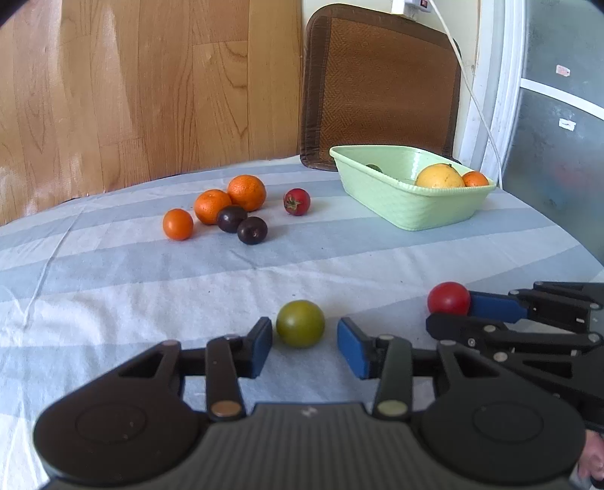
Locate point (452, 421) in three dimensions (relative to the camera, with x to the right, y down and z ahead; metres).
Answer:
(0.033, 0.037, 0.050)

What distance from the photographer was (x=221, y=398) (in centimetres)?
6.2

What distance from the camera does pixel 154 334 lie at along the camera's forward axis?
0.16m

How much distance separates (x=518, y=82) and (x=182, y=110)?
2.259ft

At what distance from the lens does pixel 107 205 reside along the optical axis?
12.64 inches

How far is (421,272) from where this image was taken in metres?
0.22

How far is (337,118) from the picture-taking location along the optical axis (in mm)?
464

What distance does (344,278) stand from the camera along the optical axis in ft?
0.70

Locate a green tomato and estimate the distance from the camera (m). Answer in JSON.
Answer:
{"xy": [300, 323], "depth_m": 0.146}

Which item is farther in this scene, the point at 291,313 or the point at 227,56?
the point at 227,56

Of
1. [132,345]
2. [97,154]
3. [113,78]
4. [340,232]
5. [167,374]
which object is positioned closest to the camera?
[167,374]

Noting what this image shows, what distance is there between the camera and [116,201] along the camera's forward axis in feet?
1.09

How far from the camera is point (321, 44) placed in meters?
0.36

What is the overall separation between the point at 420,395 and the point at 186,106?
0.48 m

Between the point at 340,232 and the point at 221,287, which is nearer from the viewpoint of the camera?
the point at 221,287

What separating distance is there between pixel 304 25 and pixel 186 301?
46.2 cm

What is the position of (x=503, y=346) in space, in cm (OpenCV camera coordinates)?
(9.8, 4.4, 11.2)

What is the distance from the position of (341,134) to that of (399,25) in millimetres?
257
